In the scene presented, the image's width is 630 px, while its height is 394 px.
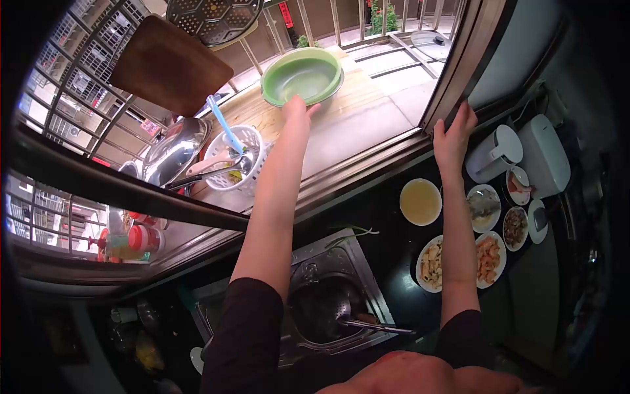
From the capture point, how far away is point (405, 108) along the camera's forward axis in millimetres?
549

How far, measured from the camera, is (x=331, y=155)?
52.8 centimetres

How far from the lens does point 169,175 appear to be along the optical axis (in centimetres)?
55.2

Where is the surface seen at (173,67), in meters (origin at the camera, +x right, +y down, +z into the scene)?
(-0.456, -0.408, 0.422)

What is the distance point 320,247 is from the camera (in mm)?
666

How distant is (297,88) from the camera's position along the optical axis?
576 millimetres

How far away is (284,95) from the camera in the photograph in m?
0.589

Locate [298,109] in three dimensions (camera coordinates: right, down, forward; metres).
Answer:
(-0.038, -0.184, 0.403)

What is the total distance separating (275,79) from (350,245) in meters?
0.595

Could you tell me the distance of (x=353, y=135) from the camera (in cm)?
53.2

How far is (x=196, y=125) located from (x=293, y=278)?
0.653m

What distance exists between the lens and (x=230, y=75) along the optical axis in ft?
1.809

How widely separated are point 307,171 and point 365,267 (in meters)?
0.359

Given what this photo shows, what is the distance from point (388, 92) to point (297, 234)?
57.5 cm

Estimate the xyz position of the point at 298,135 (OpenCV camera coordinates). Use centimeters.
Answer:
(-3.4, -11.3, 36.7)

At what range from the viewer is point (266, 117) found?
0.629 meters
